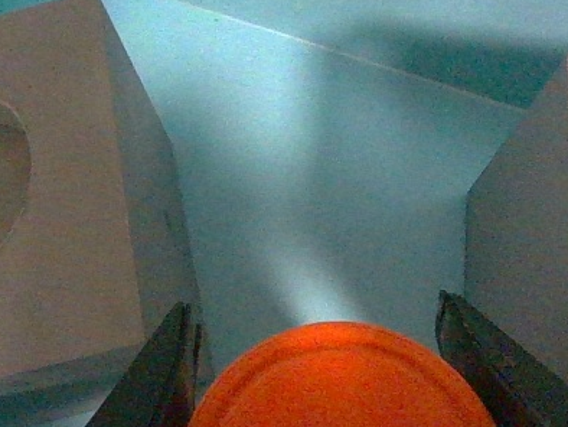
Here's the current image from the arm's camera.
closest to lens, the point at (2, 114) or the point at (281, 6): the point at (2, 114)
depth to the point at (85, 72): 12.8 centimeters
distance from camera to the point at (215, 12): 23.4 centimeters
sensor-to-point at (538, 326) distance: 12.7 centimeters
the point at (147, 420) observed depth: 7.1 centimeters
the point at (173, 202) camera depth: 18.5 centimeters
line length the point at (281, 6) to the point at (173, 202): 8.8 centimeters
